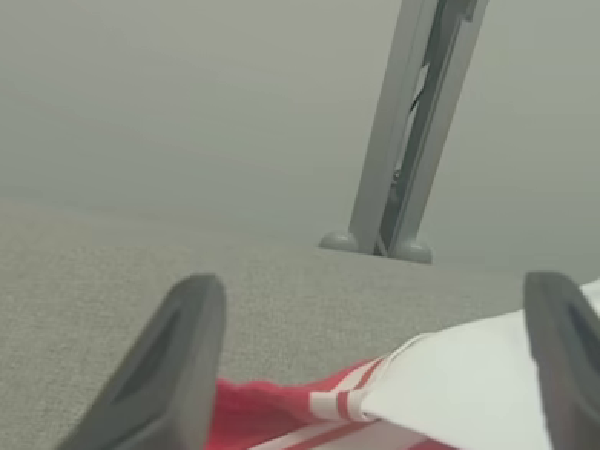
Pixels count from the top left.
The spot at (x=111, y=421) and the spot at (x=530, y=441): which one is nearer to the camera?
the spot at (x=111, y=421)
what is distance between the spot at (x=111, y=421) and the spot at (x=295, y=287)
31.0 cm
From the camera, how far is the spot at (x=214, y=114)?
69.0 cm
